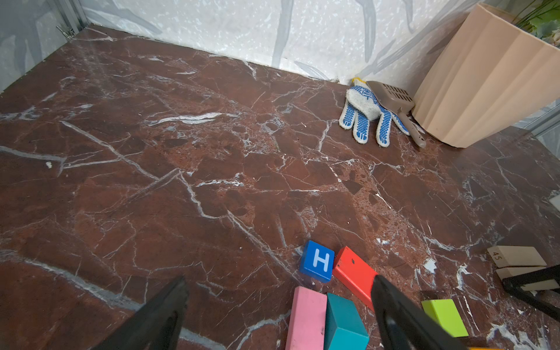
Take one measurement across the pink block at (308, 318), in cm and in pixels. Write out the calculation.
Actual size ≈ 3.2 cm
Endpoints: (290, 317), (325, 320)
Size in pixels = sqrt((325 - 290)^2 + (320 - 317)^2) = 35 px
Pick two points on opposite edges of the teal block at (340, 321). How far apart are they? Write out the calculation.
Actual size ≈ 3.3 cm
Endpoints: (325, 321), (363, 323)
Size in pixels = sqrt((363 - 325)^2 + (323 - 321)^2) = 38 px
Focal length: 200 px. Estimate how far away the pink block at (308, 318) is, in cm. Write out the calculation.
Distance = focal length * actual size / size in pixels = 200 * 3.2 / 35 = 18.3 cm
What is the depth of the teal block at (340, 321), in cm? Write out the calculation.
Distance = focal length * actual size / size in pixels = 200 * 3.3 / 38 = 17.4 cm
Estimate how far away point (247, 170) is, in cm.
26.4
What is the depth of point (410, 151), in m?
0.378
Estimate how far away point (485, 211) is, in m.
0.334
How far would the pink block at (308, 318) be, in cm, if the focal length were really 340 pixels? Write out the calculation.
Distance = focal length * actual size / size in pixels = 340 * 3.2 / 35 = 31.1 cm
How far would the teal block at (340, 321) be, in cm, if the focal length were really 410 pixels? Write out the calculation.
Distance = focal length * actual size / size in pixels = 410 * 3.3 / 38 = 35.6 cm
